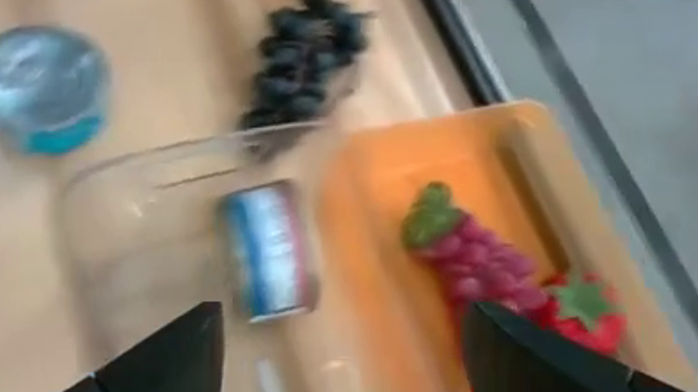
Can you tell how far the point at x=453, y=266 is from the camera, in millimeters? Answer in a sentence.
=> The camera is separated from the point at x=453, y=266 by 407 mm.
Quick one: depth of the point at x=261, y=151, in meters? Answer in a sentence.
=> From the lens, the point at x=261, y=151 is about 0.437 m away.
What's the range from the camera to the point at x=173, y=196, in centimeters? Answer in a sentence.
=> The point at x=173, y=196 appears at a camera distance of 40.0 cm.
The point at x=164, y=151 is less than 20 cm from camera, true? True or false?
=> False
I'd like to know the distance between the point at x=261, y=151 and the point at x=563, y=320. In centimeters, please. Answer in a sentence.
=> The direct distance between the point at x=261, y=151 and the point at x=563, y=320 works out to 24.3 cm.
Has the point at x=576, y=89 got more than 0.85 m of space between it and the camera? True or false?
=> True
